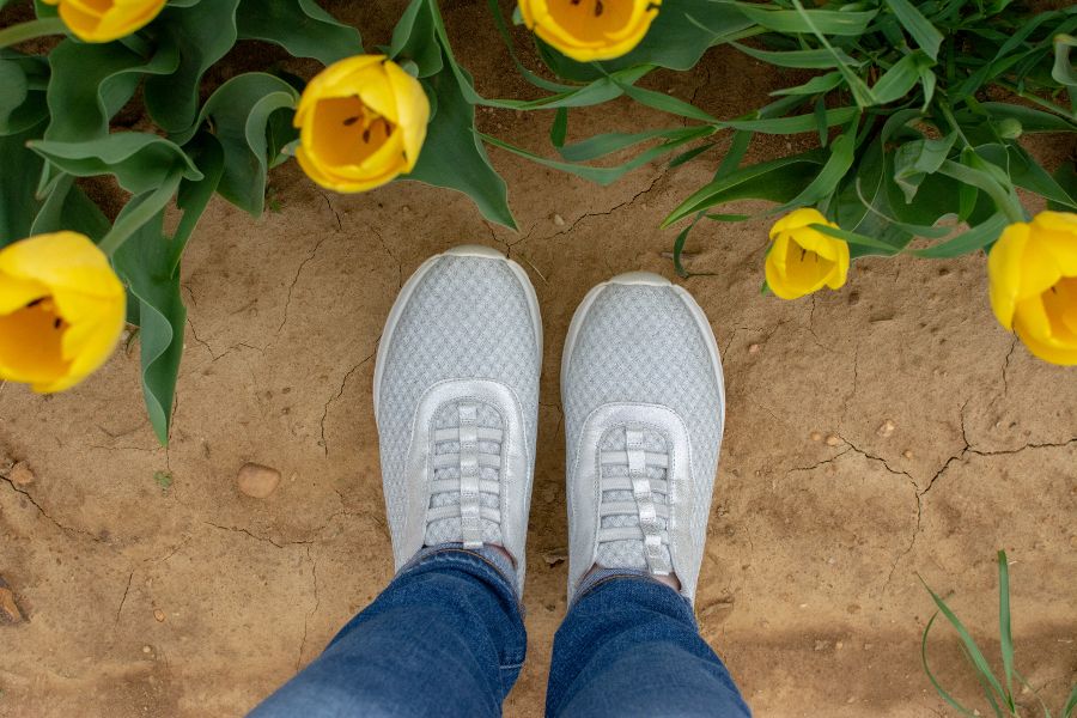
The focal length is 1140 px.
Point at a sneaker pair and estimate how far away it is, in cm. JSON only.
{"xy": [496, 417], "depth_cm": 75.8}
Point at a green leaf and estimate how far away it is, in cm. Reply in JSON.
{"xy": [156, 312], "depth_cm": 59.1}
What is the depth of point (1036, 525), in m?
0.782
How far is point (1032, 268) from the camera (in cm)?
48.6
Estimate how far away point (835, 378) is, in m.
0.769
